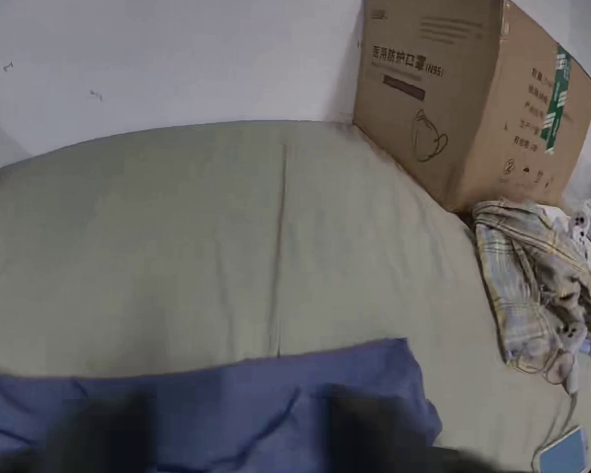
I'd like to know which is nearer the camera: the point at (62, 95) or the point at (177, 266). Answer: the point at (177, 266)
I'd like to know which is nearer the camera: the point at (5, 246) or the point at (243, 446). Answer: the point at (243, 446)
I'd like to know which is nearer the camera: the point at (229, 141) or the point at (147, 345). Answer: the point at (147, 345)
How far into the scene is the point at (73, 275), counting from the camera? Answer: 32.8 cm
